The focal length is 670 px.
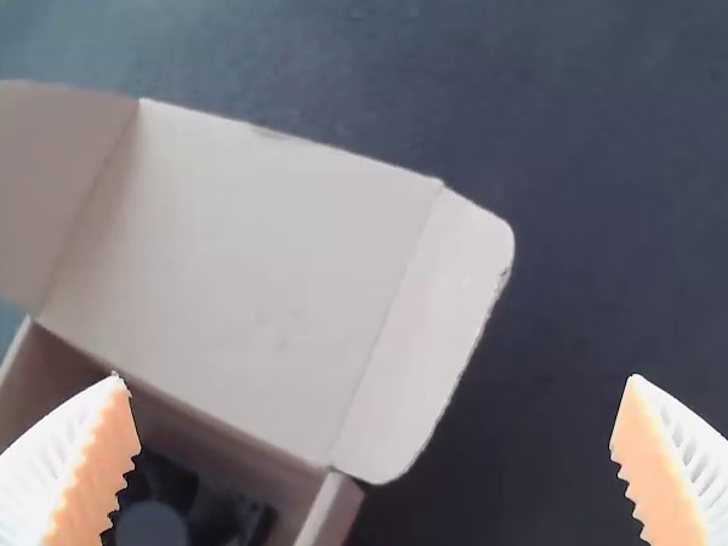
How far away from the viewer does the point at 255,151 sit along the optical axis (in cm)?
29.3

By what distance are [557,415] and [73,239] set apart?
26.4cm

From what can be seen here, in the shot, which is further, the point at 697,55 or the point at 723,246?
the point at 697,55

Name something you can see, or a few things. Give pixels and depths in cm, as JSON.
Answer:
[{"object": "black fan", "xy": [170, 527], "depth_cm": 29.7}, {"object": "lid", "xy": [249, 278], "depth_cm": 27.6}]

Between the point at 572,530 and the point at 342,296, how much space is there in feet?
0.572

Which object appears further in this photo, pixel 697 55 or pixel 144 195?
pixel 697 55

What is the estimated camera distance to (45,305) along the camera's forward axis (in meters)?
0.292

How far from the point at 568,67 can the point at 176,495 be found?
0.385m

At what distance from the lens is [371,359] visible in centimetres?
25.5

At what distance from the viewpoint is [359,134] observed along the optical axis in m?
0.434

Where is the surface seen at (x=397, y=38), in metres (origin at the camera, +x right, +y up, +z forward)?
(0.025, 0.177, 0.474)

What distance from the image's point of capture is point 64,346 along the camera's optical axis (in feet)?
1.062

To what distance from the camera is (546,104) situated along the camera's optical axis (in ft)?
1.417

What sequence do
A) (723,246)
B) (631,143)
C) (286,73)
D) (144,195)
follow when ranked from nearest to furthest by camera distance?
(144,195) → (723,246) → (631,143) → (286,73)

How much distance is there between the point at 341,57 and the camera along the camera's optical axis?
0.469 meters

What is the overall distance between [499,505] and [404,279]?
14.0 cm

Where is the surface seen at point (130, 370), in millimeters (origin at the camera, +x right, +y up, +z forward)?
(-102, -42, 273)

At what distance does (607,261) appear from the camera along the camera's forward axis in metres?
0.375
